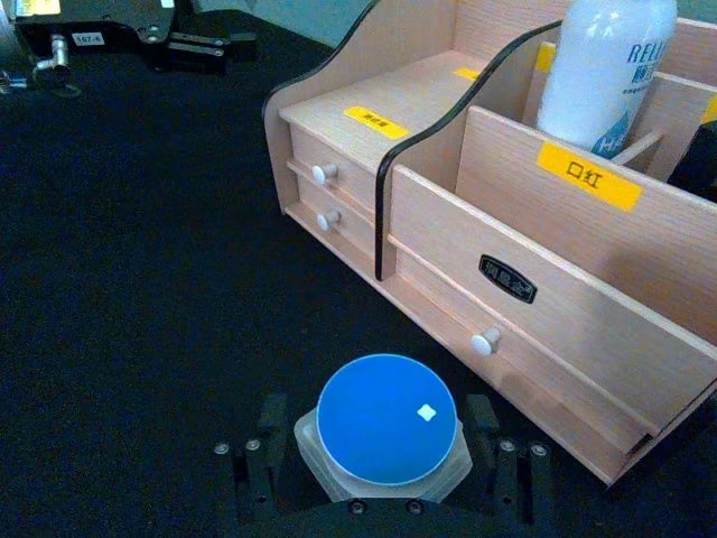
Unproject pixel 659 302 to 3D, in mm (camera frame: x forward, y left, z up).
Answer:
(207, -144, -15)

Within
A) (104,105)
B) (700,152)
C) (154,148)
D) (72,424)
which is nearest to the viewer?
(700,152)

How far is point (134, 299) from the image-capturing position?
0.950 feet

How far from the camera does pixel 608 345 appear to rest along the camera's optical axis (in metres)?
0.17

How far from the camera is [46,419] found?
0.23 metres

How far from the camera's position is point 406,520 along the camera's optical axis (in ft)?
0.32

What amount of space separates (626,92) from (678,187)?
50 mm

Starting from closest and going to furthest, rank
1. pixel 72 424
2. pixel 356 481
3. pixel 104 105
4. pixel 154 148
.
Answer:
pixel 356 481 → pixel 72 424 → pixel 154 148 → pixel 104 105

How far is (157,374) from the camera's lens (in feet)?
0.82

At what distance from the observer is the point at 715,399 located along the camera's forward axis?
136mm

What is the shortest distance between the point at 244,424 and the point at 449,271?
5.23 inches

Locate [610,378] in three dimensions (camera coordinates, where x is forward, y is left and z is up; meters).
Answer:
(0.179, -0.104, -0.045)

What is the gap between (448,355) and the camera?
0.839ft

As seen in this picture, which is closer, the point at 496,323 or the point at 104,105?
the point at 496,323

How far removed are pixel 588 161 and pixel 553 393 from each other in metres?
0.11

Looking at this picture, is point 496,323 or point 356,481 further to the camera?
point 496,323

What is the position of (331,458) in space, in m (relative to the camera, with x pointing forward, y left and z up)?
(0.159, 0.009, -0.068)

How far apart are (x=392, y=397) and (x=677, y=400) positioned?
0.339ft

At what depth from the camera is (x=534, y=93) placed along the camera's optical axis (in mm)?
271

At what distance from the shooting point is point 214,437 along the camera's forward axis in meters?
0.22

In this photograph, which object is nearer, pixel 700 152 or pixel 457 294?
pixel 700 152

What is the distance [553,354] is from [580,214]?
7.2 centimetres

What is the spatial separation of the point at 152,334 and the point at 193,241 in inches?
3.36
